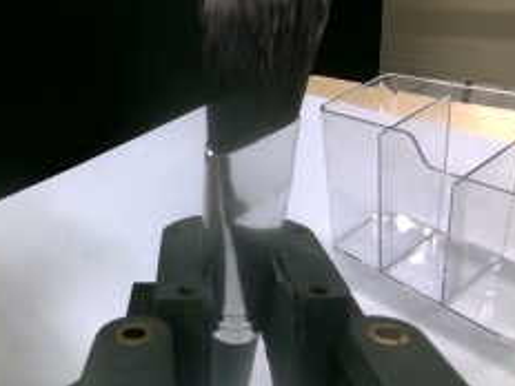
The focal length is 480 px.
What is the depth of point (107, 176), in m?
0.488
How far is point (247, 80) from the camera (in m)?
0.071
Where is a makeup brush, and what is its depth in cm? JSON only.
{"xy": [267, 1], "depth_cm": 6.4}
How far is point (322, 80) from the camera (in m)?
0.634
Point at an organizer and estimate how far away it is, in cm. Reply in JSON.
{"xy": [458, 138], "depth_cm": 27.0}
